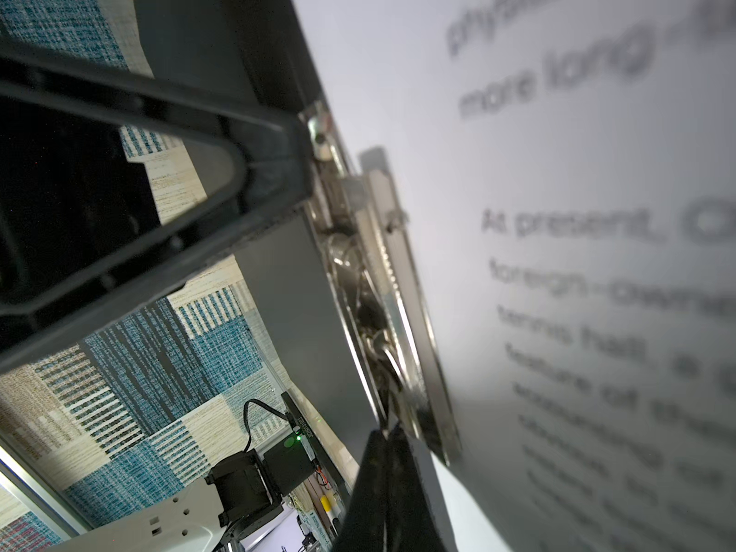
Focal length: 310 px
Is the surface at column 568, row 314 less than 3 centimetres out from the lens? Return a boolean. False
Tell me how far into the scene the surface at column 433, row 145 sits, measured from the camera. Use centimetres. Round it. I'd estimate 5 centimetres.
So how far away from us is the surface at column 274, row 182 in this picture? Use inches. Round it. 3 inches.
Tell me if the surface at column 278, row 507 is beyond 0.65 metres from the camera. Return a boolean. False
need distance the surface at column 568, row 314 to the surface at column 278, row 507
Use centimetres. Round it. Approximately 49 centimetres.
